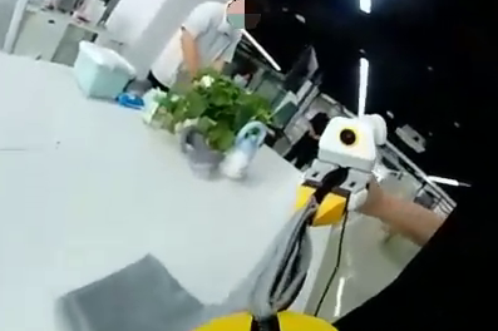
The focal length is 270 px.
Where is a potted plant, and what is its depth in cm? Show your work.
Position in the image: (208, 110)
Endpoints: (181, 140), (240, 87)
Apparent span = √((240 - 181)² + (140 - 87)²) = 79 px
Actual span ≈ 25.5 cm
Depth = focal length × actual span / apparent span = 270 × 25.5 / 79 = 87.2 cm
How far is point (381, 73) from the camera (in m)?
3.795
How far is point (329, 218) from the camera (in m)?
0.261
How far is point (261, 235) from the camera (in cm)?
68.0
